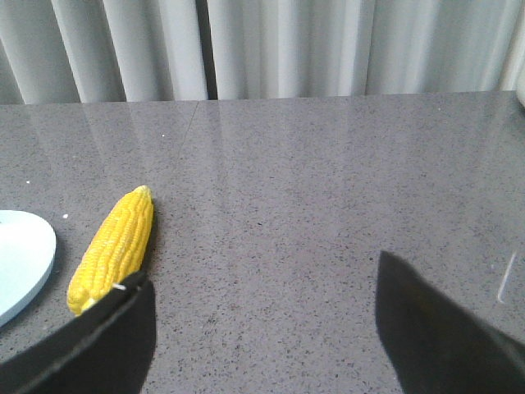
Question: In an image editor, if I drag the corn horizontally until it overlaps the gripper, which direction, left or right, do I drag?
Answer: right

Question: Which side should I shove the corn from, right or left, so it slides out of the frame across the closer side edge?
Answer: right

